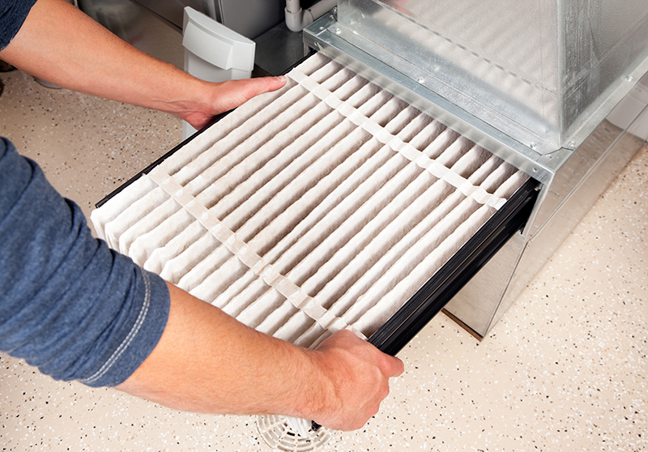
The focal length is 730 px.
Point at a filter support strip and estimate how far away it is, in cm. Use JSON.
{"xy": [397, 143], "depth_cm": 115.3}
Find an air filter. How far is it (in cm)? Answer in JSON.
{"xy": [312, 207], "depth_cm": 110.3}
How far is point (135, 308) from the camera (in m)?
0.781
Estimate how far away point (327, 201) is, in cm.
109.7
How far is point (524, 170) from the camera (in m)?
1.087
